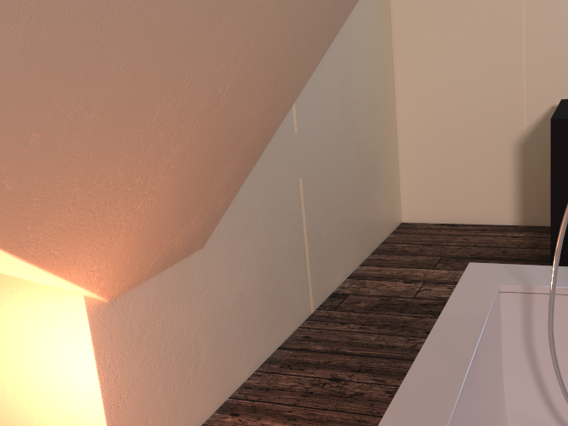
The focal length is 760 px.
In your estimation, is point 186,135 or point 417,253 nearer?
point 186,135

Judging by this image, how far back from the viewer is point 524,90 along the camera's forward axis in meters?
4.19

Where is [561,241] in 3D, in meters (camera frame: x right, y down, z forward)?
(0.49, 0.05, 1.33)

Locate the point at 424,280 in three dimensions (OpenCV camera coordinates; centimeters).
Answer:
(67, 32, 360)

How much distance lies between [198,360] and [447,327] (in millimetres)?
1212

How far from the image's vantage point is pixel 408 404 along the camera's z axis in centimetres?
110

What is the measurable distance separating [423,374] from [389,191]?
3277 mm

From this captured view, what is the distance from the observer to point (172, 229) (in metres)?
1.98

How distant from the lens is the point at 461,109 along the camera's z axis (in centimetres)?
435

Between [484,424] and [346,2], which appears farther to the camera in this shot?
[346,2]

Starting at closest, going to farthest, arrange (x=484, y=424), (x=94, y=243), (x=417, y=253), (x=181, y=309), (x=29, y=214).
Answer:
(x=29, y=214), (x=484, y=424), (x=94, y=243), (x=181, y=309), (x=417, y=253)

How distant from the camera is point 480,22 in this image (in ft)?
13.7

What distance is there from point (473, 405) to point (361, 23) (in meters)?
2.94

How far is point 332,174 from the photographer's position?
138 inches

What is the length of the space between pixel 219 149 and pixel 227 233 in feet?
2.38

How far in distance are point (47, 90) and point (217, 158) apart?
2.80 ft

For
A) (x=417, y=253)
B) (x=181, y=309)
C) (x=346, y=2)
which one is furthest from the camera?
(x=417, y=253)

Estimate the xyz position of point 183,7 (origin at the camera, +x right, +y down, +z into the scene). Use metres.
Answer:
(-0.16, -0.33, 1.21)

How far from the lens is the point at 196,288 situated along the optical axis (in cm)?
237

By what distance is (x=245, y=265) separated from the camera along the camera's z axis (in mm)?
2678

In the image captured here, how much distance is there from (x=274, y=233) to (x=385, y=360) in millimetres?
632

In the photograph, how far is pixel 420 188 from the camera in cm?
458

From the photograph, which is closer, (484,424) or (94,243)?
(484,424)
